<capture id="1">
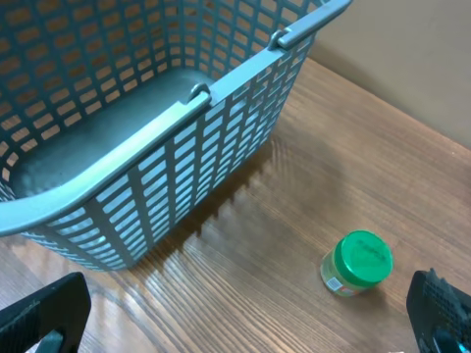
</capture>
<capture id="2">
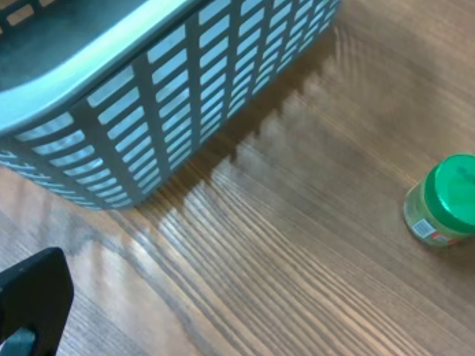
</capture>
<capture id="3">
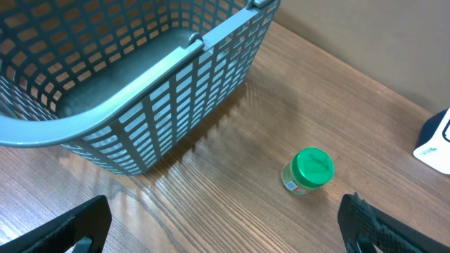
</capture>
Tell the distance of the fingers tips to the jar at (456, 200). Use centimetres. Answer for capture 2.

The gap is 31.4 cm.

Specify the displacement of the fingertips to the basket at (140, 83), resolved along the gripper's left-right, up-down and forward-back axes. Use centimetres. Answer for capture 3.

Estimate: 6.9 cm left, 2.2 cm up and 11.2 cm forward.

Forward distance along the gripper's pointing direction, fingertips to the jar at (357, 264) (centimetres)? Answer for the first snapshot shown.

Roughly 22.5 cm.

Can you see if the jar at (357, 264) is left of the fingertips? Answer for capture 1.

No.

